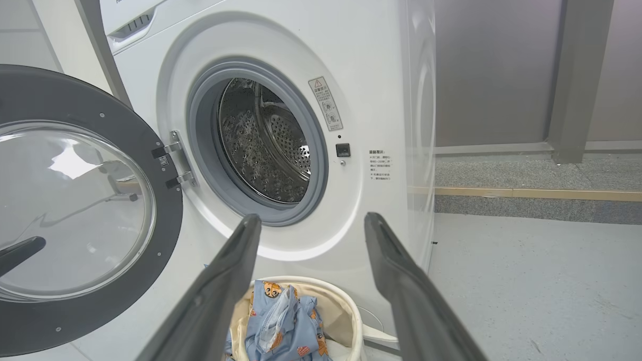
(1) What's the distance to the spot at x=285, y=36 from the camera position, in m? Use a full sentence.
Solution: From the viewpoint of this photo, the spot at x=285, y=36 is 0.375 metres away.
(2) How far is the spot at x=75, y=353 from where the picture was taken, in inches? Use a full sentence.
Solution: Along the camera's viewing axis, the spot at x=75, y=353 is 26.4 inches out.
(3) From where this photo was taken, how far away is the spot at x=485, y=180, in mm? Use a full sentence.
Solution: The z-distance from the camera to the spot at x=485, y=180 is 996 millimetres.
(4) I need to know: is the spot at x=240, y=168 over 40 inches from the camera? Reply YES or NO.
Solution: NO
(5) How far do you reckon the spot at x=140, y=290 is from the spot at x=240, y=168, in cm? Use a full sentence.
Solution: The spot at x=140, y=290 and the spot at x=240, y=168 are 35.1 centimetres apart.
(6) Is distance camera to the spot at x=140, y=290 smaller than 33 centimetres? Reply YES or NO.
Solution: NO
